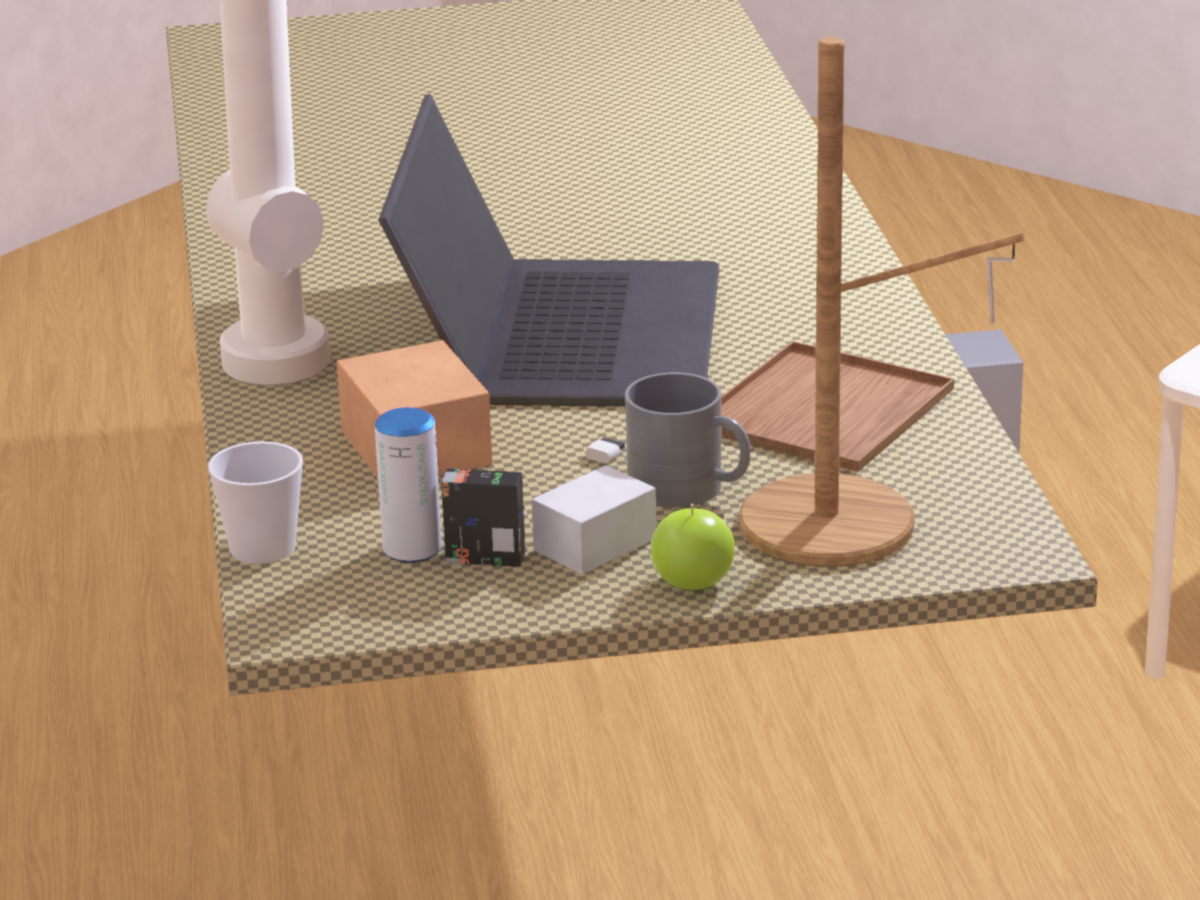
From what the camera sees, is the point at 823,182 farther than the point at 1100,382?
No

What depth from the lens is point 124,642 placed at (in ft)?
14.509

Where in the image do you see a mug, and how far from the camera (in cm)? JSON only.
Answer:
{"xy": [679, 438], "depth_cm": 279.6}

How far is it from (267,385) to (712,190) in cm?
67.8

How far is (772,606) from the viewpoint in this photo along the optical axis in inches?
104.80

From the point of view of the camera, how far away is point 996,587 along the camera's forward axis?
2682mm

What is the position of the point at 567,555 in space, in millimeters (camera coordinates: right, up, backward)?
(-29, -94, -2726)

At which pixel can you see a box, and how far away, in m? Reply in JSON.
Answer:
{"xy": [593, 519], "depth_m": 2.706}

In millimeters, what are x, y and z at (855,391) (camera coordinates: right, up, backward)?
(253, 58, -3030)

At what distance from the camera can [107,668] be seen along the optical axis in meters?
4.358

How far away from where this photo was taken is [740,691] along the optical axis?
13.979 feet

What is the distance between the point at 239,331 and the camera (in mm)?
3116

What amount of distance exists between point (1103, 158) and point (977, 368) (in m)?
1.480

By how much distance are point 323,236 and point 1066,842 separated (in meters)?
1.271

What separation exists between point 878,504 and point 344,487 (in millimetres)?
503

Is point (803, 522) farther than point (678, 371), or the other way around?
point (678, 371)

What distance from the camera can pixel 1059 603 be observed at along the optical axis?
2697mm

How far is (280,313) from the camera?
3067 millimetres

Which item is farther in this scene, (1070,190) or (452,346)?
(1070,190)
